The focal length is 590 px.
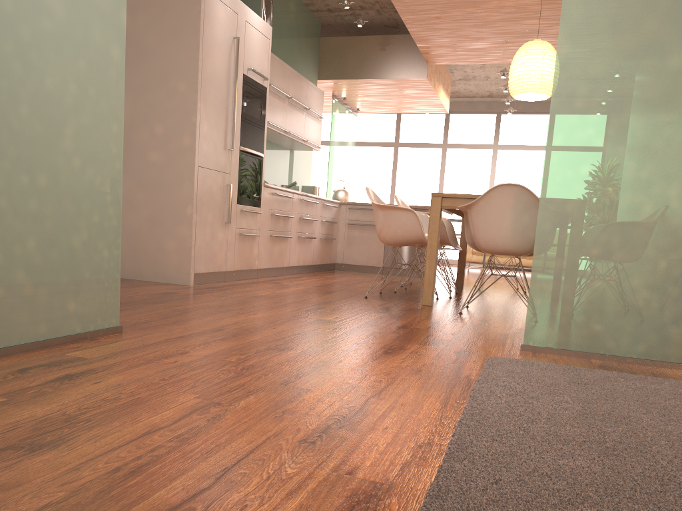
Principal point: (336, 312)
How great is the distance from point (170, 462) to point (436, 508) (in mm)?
522

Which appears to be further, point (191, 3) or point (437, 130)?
point (437, 130)

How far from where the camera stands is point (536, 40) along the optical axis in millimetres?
4919

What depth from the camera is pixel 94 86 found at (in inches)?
85.1

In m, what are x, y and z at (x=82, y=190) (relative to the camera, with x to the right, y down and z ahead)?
(-0.93, -0.45, 2.16)

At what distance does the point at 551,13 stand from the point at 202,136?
3824mm

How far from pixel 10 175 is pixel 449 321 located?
7.93 feet

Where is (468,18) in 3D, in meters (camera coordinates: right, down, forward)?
(1.37, -3.06, 6.12)

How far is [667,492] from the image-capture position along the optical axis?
3.70ft

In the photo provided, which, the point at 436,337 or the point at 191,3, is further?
the point at 191,3

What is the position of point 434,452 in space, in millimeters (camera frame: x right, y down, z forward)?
(219, 313, 1317)

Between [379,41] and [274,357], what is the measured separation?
23.1 feet

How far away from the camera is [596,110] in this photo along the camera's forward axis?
2.51 m

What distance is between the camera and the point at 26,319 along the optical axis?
1979 millimetres

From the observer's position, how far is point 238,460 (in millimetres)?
1192

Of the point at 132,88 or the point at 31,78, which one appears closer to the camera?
the point at 31,78

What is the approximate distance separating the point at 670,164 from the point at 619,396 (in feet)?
3.77

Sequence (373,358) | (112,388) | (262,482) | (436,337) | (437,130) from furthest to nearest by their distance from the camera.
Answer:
(437,130) → (436,337) → (373,358) → (112,388) → (262,482)

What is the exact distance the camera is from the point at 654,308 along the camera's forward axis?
2515mm

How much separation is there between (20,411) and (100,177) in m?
1.15

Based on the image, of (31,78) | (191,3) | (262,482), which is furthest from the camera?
(191,3)

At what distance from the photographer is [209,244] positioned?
4681 mm

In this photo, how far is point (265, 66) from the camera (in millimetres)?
5264
